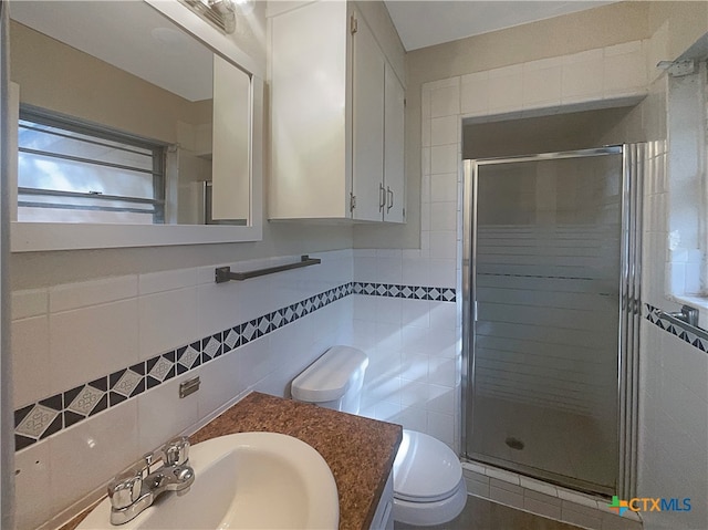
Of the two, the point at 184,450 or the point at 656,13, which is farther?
the point at 656,13

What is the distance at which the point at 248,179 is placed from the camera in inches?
41.1

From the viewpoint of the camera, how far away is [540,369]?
1.87 metres

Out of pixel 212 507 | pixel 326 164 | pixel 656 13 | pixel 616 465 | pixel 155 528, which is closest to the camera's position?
pixel 155 528

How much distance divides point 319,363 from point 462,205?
1.18 meters

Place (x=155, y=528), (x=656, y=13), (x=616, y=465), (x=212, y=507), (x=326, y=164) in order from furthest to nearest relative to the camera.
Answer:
(x=616, y=465), (x=656, y=13), (x=326, y=164), (x=212, y=507), (x=155, y=528)

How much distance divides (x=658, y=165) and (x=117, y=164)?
1.94 m

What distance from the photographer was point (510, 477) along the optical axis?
1.65 metres

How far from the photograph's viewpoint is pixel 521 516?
1544 mm

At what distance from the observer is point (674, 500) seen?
3.88ft

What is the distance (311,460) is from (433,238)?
1.35 metres

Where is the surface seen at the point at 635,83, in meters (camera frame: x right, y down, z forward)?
(1.30, -0.84, 1.40)

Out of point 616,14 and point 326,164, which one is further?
point 616,14

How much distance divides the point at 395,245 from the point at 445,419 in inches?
42.1

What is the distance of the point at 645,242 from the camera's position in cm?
140

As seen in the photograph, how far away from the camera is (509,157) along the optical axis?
68.7 inches

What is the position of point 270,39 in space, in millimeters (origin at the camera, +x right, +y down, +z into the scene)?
(-301, -813, 1094)

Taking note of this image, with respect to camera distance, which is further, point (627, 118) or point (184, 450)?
point (627, 118)

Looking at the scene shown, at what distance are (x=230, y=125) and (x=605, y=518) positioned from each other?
92.3 inches

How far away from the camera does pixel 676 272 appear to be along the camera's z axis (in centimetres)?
118

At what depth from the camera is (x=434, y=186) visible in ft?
5.76

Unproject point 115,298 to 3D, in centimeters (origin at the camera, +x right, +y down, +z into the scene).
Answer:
(-53, 7, 67)

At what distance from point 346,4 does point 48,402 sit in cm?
131
